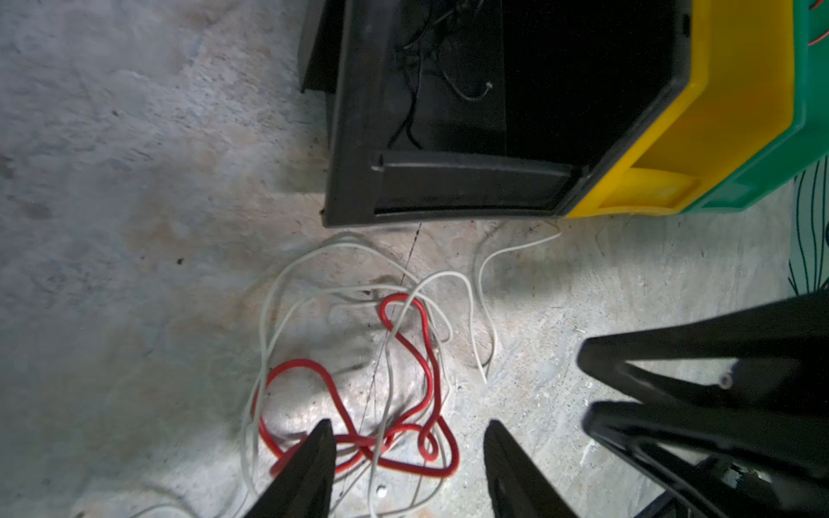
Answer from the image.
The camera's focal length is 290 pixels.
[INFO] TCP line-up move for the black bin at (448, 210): Right 1 inch and up 2 inches.
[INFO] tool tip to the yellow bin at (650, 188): 7 inches.
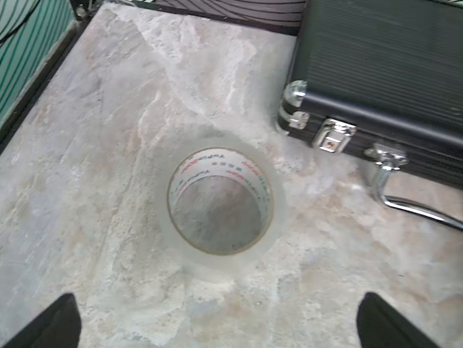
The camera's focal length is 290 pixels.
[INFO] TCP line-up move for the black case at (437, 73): Right 8 inches and up 1 inch.
